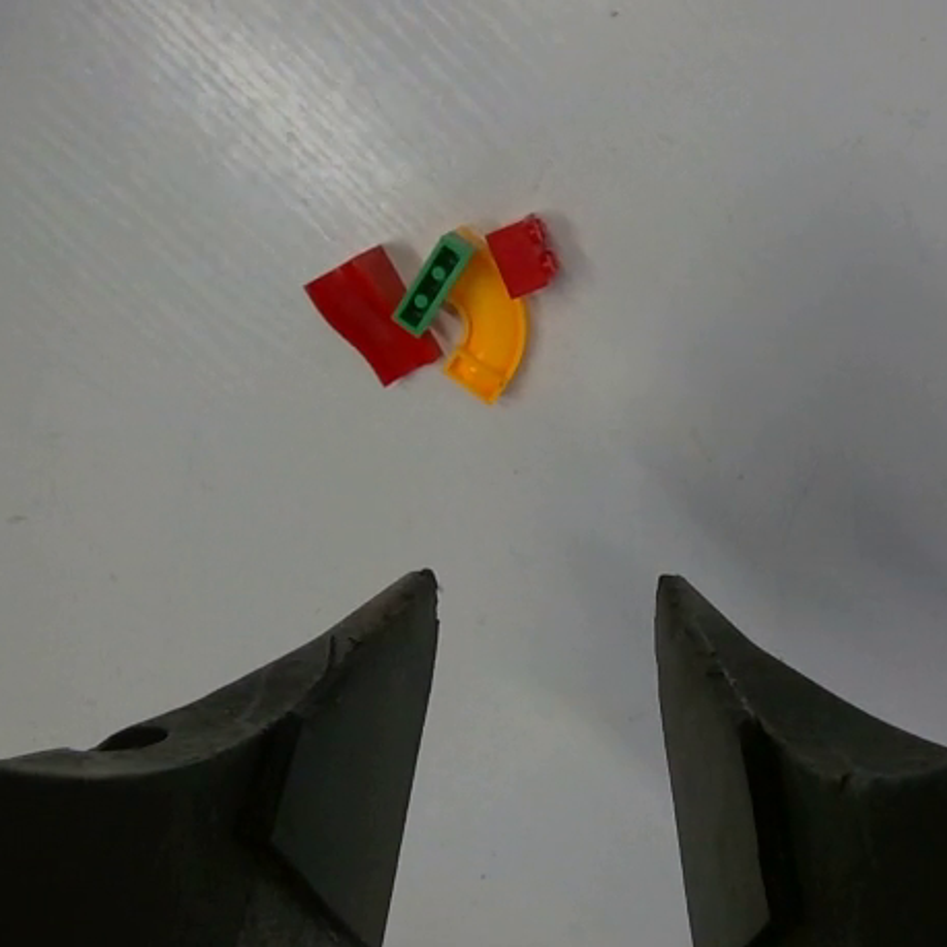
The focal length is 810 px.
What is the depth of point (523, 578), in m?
0.242
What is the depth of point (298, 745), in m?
0.075
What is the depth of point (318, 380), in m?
0.222
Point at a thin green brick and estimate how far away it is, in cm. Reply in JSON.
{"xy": [434, 281], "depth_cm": 19.4}
